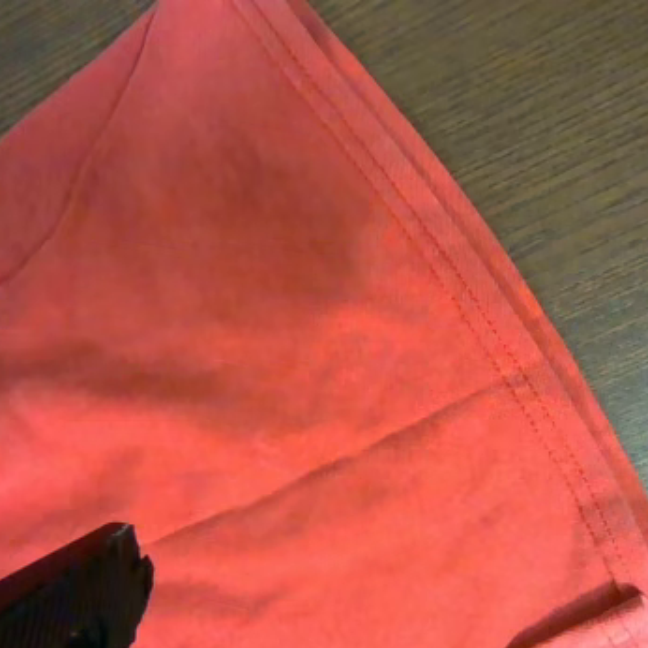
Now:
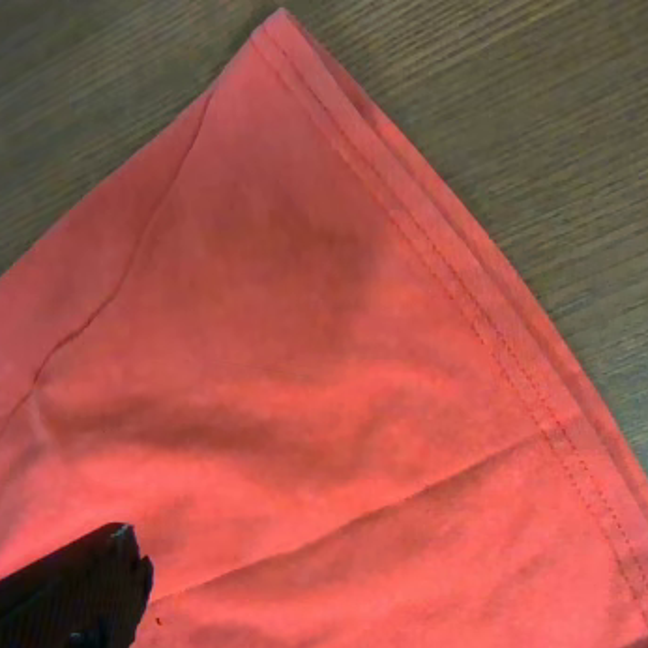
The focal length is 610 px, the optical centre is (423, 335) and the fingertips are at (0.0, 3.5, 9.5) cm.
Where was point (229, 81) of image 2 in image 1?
[168, 8]
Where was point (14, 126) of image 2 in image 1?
out of view
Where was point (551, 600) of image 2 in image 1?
[512, 547]
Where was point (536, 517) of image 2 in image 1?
[498, 465]
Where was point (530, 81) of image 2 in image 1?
[482, 10]
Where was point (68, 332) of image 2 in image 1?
[2, 273]
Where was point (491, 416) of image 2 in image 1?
[451, 362]
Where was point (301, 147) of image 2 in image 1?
[249, 75]
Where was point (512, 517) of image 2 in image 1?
[473, 465]
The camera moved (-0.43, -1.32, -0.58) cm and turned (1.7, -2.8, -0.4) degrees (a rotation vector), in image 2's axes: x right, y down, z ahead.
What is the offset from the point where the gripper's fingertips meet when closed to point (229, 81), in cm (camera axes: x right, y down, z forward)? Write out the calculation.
Same point in image 1: (168, 8)
Lens distortion: small
With the camera's turn undone = (168, 8) rotated by (-1.7, 2.8, 0.4) degrees = (208, 35)
Parallax in y = 35 - 81 = -46 px
Pixels from centre = 35 - 335 = -300 px
Depth = (focal length × move down - pixels from centre × move ahead) / parallax = (610 × (-1.32) - (-300) × (-0.58)) / (-46) = (-805.2 - 174) / (-46) = -979.2 / (-46) = 21.3 cm
Right of the camera = (x - centre x) × depth / focal length = (229 - 423) × 21.3 / 610 = -6.8 cm
Down from the camera = (y - centre y) × depth / focal length = (81 - 335) × 21.3 / 610 = -8.9 cm
Offset = (right, down, depth) - fingertips = (-6.8, -8.9, 21.3) - (0.0, 3.5, 9.5) = (-6.8, -12.4, 11.8) cm
Between the fingers? no
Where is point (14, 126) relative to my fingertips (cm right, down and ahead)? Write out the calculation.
Same point in image 1: out of view, so can't triangulate
Estimated depth ≈ 21.7 cm
Right of the camera ≈ -14.8 cm
Down from the camera ≈ -7.5 cm
Offset = (right, down, depth) - fingertips = (-14.8, -7.5, 21.7) - (0.0, 3.5, 9.5) = (-14.8, -11.0, 12.2) cm
Between the fingers? no
